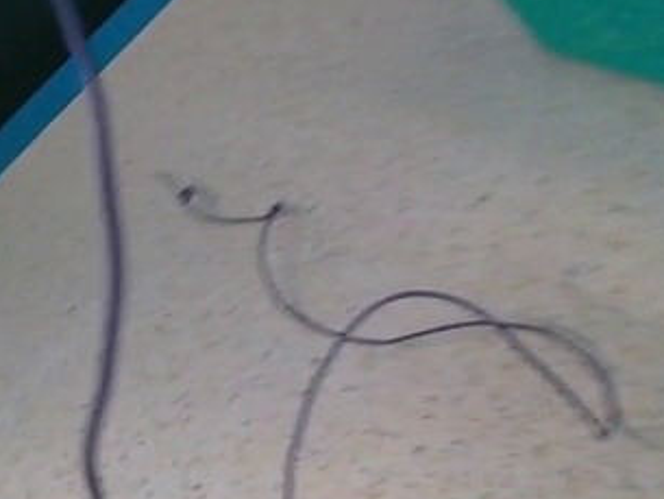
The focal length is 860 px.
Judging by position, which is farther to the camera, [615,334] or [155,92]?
[155,92]

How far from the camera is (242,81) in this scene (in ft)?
1.83

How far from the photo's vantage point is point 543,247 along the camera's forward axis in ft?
1.16

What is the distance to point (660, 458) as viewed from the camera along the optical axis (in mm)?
273

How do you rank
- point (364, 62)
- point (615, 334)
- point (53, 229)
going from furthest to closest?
point (53, 229) > point (364, 62) > point (615, 334)

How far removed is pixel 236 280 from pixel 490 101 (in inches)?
6.06

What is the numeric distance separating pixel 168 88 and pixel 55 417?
0.845 feet

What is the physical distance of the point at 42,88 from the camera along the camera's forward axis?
0.74 metres

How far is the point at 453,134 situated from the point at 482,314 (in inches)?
4.51

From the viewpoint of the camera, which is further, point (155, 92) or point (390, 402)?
point (155, 92)

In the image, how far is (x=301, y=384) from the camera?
14.55 inches

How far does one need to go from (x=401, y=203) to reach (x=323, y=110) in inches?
4.22

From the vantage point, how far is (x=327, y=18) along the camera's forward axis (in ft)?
1.82

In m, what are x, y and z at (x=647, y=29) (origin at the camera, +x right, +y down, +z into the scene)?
(0.120, -0.083, 0.332)

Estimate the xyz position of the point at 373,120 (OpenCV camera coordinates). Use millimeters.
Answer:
(22, -67, 463)

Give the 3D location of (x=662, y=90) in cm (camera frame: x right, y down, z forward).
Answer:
(14.3, -6.8, 37.7)

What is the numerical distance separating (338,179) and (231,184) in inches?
2.94

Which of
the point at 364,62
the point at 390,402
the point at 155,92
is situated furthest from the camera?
the point at 155,92

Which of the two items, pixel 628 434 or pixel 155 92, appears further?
pixel 155 92

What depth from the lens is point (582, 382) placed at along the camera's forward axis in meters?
0.30

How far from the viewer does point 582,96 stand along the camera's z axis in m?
0.40

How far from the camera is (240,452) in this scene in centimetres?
36.1

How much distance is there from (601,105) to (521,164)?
4.4 cm
